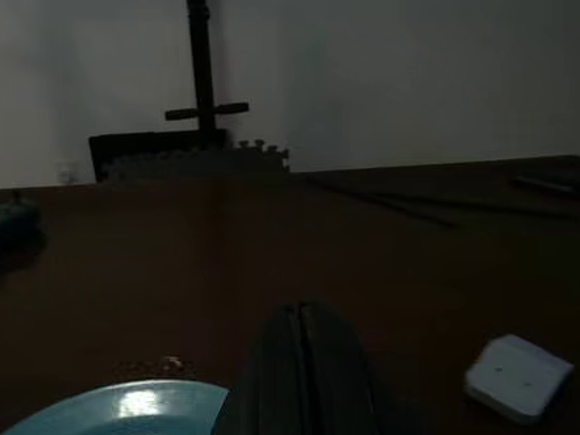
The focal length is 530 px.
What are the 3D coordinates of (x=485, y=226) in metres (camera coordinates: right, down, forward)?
(0.202, 0.010, 0.585)

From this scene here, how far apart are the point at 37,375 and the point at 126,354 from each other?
0.064 m

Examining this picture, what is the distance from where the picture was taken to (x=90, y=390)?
349 mm

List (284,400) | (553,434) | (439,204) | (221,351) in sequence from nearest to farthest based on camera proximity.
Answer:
(284,400), (553,434), (221,351), (439,204)

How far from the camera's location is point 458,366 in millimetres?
373

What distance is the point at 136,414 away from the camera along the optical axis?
31.2 centimetres

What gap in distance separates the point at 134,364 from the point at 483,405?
0.762ft

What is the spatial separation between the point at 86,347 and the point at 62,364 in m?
0.023

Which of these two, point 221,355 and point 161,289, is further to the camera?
point 161,289

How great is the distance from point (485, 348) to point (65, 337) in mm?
308

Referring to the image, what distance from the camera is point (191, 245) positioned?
1.830 feet

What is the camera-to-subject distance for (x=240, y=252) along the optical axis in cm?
53.9

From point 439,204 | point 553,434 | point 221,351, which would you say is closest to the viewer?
point 553,434

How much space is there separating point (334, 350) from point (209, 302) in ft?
1.233

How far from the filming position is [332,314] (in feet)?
0.319

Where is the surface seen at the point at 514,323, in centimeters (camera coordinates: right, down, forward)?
(16.8, 8.1, 42.0)

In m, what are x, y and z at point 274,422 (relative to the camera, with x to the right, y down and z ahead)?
(-0.002, 0.028, 0.073)

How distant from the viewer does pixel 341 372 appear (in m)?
0.084

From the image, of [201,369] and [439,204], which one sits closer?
[201,369]

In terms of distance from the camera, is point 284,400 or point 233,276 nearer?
point 284,400

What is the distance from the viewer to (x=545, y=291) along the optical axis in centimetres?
46.3

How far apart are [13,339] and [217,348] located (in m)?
0.165

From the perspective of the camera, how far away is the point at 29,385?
0.354 m
